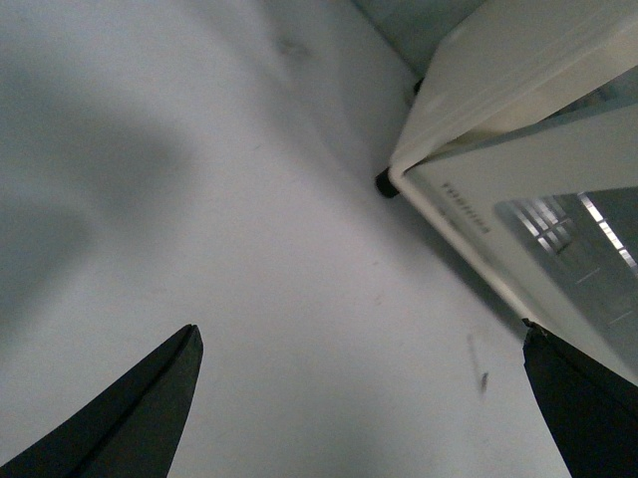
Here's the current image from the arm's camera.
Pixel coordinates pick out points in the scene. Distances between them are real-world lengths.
Input: If I drew a straight line from the spot at [75, 381] to the spot at [120, 343], how long would it be? Reply in plain English.
Output: The distance is about 1.7 centimetres.
Input: Find the distance between the spot at [107, 337] and the camera. Reply in plain English.
Output: Its depth is about 13.2 centimetres.
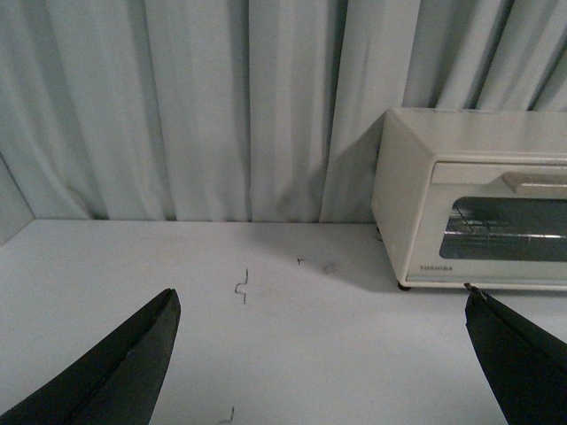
Input: If I drew a straight line from the spot at [204, 84] to the spot at [348, 170], how long would it be? Reply in plain English.
Output: The distance is about 24.0 centimetres.
Input: Find the distance between the spot at [468, 313] and the camera. Reply in plain English.
Output: Its depth is about 9.9 centimetres.
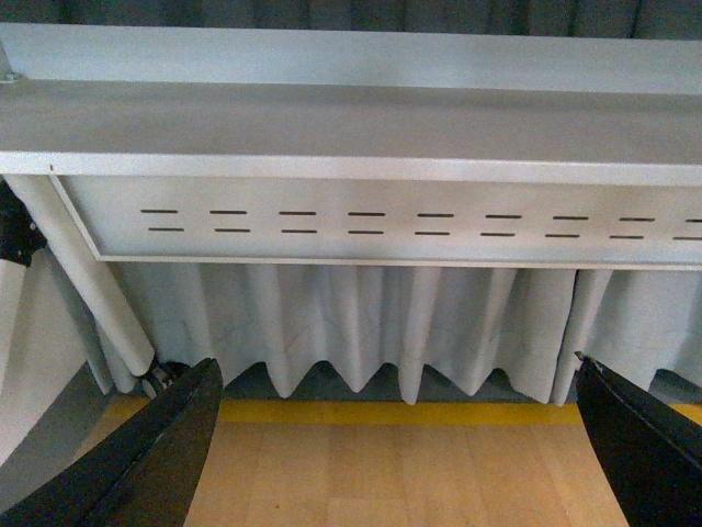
Input: If I drew a straight line from the spot at [676, 499] to the spot at [454, 477], how long would it be? Reply in plain English.
Output: The distance is about 71.6 centimetres.
Input: Find the distance between the spot at [676, 499] and the camera. Reply in plain English.
Output: Its depth is about 7.1 centimetres.
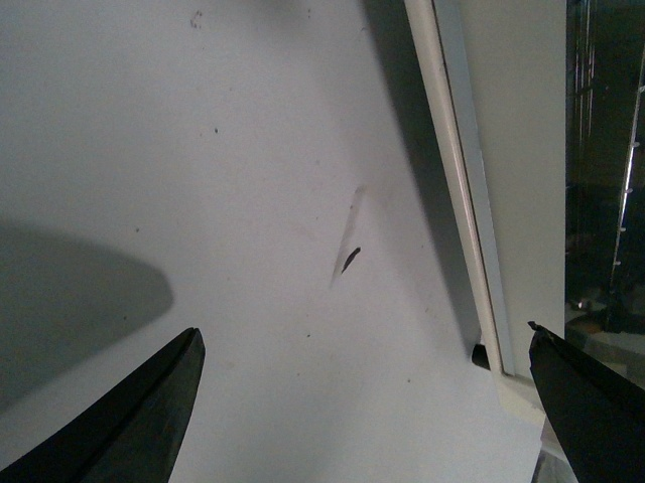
Input: If I drew a straight line from the spot at [505, 275] to the spot at [203, 194], how long would it be? Reply in plain English.
Output: The distance is about 14.1 centimetres.
Input: Find the distance between the spot at [203, 194] and the camera. Reply in plain English.
Output: Its depth is about 10.2 centimetres.
